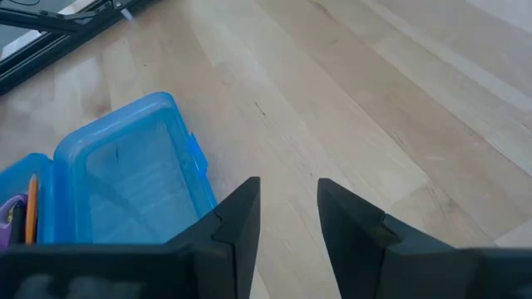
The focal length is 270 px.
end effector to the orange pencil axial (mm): 143
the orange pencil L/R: left
